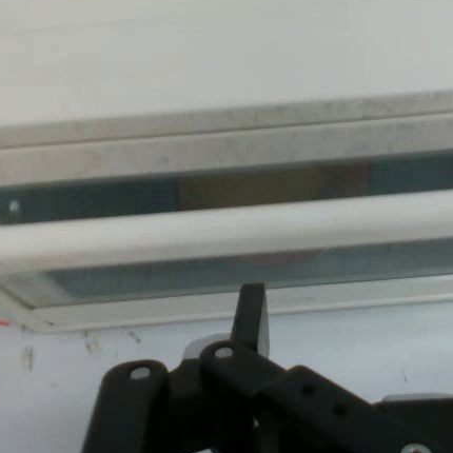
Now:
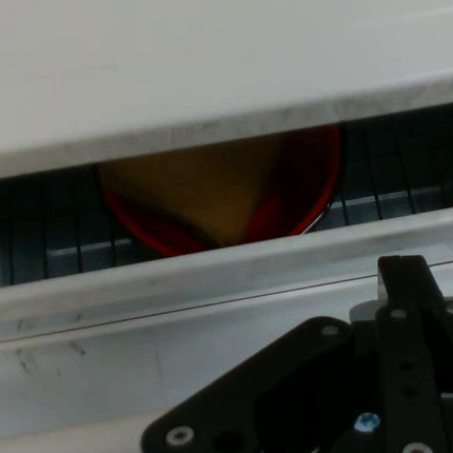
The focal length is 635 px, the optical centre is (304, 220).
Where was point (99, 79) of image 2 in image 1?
[222, 78]
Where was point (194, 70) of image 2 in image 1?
[281, 77]
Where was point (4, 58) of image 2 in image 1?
[165, 62]
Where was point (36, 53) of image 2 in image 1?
[184, 60]
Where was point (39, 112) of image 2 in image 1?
[184, 94]
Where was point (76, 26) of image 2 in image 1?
[210, 47]
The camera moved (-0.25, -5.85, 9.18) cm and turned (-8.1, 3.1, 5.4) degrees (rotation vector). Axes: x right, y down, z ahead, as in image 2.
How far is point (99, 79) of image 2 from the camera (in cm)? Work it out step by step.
Same point in image 1: (222, 78)
Lens distortion: small
Without the rotation = (222, 78) rotated by (8.1, -3.1, -5.4) degrees = (164, -11)
Disparity in y = -11 - 79 = -90 px
Pixels from centre = -11 - 220 = -231 px
Depth = (focal length × move down - pixels from centre × move ahead) / disparity = (635 × (-5.85) - (-231) × 9.18) / (-90) = (-3714.75 - (-2120.58)) / (-90) = -1594.17 / (-90) = 17.7 cm
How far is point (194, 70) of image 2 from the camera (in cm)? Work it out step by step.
Same point in image 1: (281, 77)
Lens distortion: small
Without the rotation = (281, 77) rotated by (8.1, -3.1, -5.4) degrees = (226, -17)
Disparity in y = -17 - 70 = -87 px
Pixels from centre = -17 - 220 = -237 px
Depth = (focal length × move down - pixels from centre × move ahead) / disparity = (635 × (-5.85) - (-237) × 9.18) / (-87) = (-3714.75 - (-2175.66)) / (-87) = -1539.09 / (-87) = 17.7 cm
